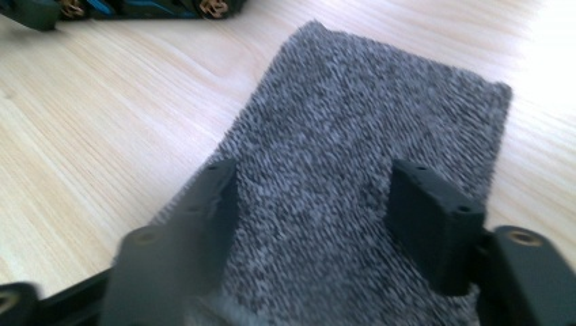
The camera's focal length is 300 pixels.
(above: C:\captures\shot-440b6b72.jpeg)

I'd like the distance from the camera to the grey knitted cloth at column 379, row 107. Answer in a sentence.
Its depth is about 14.1 centimetres.
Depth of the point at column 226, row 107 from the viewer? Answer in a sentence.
The camera is 15.3 centimetres from the point at column 226, row 107.
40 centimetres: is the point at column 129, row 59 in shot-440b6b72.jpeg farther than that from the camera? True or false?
False.
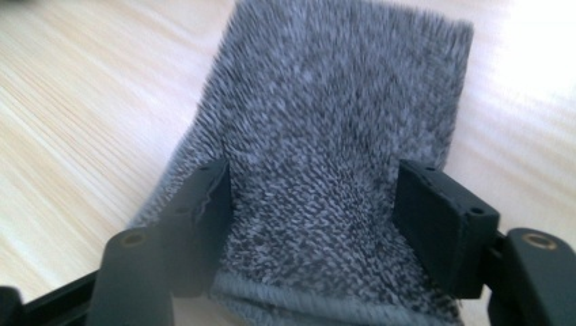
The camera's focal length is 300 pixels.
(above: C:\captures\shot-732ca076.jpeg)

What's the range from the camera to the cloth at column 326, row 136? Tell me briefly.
Looks like 11.7 centimetres.
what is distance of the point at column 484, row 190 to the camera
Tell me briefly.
About 12.4 centimetres.
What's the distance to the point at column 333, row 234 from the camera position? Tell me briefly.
9.5 centimetres from the camera.
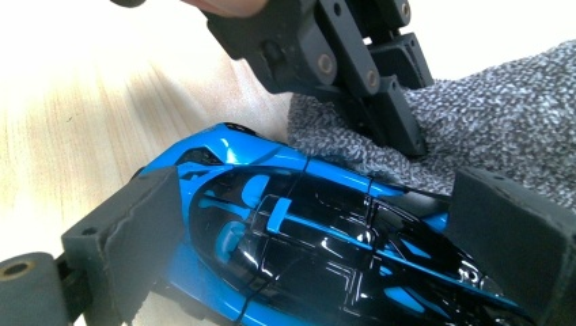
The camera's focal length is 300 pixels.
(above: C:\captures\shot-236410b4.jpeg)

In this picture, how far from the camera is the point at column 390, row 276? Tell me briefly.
Around 8.4 centimetres.
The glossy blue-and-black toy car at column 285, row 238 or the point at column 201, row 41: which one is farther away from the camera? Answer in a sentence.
It's the point at column 201, row 41.
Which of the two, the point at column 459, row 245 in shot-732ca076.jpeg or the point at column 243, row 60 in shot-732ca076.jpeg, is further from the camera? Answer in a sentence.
The point at column 243, row 60 in shot-732ca076.jpeg is more distant.
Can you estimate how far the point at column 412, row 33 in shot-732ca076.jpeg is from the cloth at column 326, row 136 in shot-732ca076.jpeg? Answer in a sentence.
The distance is about 8.8 centimetres.
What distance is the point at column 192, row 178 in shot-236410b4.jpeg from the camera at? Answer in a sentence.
Its depth is about 9.9 centimetres.
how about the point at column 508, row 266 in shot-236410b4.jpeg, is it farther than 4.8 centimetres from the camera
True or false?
True.
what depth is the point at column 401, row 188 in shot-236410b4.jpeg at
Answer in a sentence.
The depth is 9.4 centimetres.
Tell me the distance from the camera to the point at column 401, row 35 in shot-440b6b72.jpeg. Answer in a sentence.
The camera is 18.2 centimetres from the point at column 401, row 35 in shot-440b6b72.jpeg.
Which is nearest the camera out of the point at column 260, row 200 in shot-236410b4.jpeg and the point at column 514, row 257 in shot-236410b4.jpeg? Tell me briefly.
The point at column 514, row 257 in shot-236410b4.jpeg, it seems.
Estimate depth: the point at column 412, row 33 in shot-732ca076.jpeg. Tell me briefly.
Approximately 15.7 centimetres.
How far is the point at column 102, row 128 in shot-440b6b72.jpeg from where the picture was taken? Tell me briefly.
Roughly 14.6 centimetres from the viewpoint.
